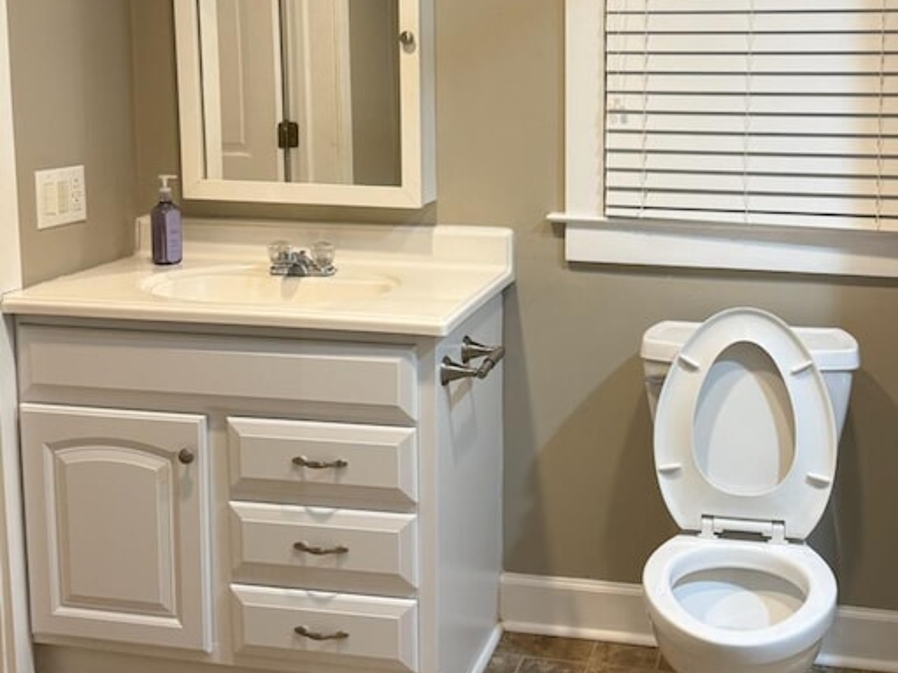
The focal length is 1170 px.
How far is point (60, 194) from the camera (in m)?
2.56
